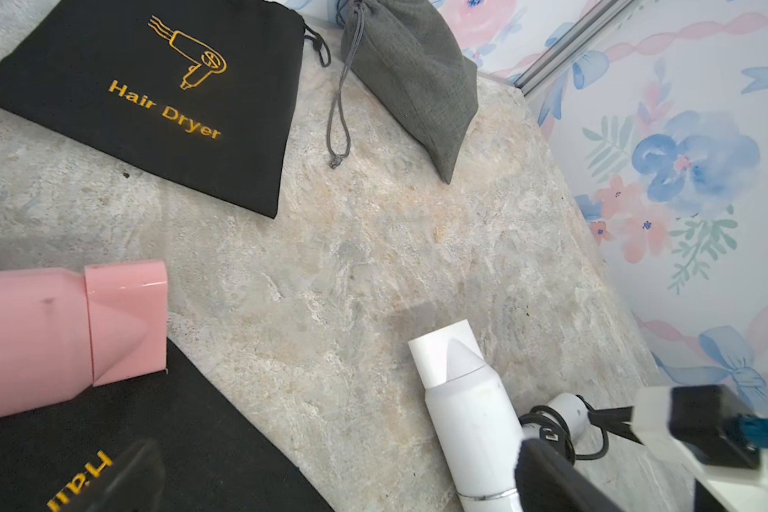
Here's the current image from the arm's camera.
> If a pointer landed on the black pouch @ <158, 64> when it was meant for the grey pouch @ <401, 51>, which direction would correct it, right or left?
Right.
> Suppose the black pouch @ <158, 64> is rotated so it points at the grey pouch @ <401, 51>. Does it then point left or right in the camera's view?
Right.
